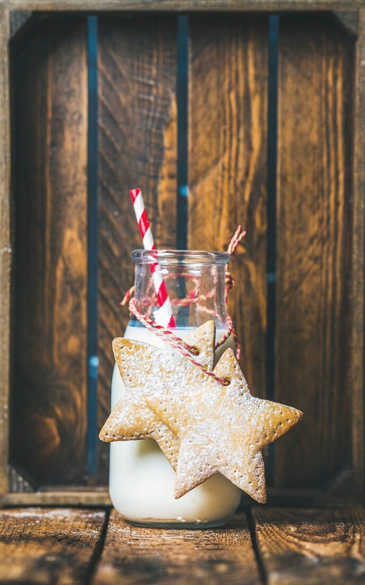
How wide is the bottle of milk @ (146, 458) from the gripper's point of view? about 6.7cm
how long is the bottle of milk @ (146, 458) about 14.2cm
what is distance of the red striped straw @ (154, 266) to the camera about 51.7cm
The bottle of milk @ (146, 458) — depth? about 51.2cm
